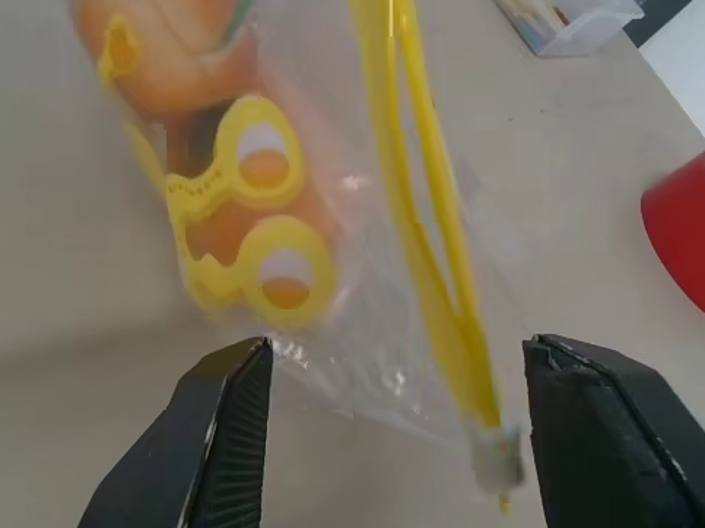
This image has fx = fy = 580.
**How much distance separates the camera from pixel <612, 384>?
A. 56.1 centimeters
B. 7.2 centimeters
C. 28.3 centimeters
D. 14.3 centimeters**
B

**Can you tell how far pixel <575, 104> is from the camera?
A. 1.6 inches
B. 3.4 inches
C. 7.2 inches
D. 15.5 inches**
D

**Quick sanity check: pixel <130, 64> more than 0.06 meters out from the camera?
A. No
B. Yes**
B

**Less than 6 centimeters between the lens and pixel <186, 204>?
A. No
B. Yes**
A

